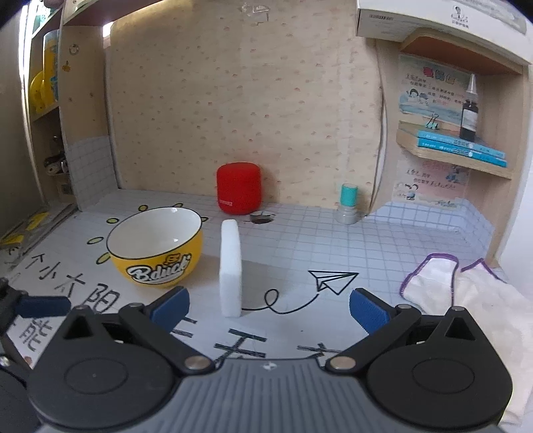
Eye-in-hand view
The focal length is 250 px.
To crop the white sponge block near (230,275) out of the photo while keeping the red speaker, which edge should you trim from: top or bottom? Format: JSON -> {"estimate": "bottom"}
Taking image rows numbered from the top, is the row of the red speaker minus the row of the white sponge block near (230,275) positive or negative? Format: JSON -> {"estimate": "negative"}
